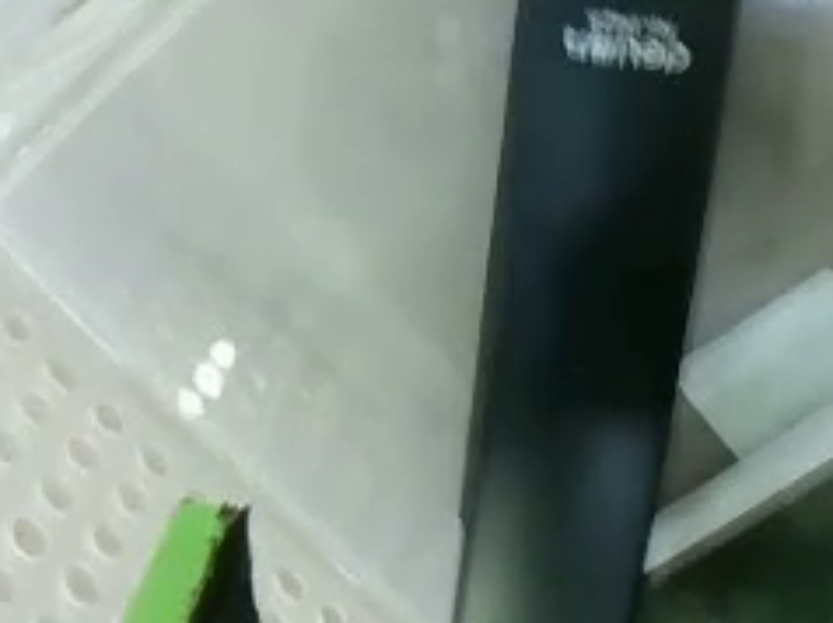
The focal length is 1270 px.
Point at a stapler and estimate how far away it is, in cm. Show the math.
Position in the image: (593, 267)
Edge pixels: (489, 271), (691, 294)
Apparent size = sqrt((691 - 489)^2 + (294 - 271)^2) = 203 px
Actual size: about 2.9 cm
Depth = focal length * actual size / apparent size = 1270 * 2.9 / 203 = 18.1 cm
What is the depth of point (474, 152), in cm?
21.7
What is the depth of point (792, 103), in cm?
21.0
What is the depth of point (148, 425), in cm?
23.5
